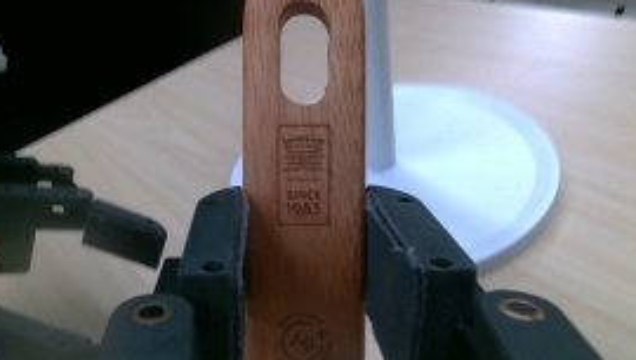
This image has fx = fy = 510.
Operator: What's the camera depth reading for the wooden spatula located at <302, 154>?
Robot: About 0.089 meters from the camera.
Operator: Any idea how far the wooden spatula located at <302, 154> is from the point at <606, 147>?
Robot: 0.316 meters or so.
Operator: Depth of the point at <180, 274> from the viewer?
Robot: It's 0.068 meters away.
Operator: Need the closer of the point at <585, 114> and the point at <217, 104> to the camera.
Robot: That's the point at <585, 114>.
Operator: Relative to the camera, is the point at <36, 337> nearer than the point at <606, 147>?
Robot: Yes
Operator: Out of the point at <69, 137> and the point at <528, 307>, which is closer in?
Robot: It looks like the point at <528, 307> is nearer.
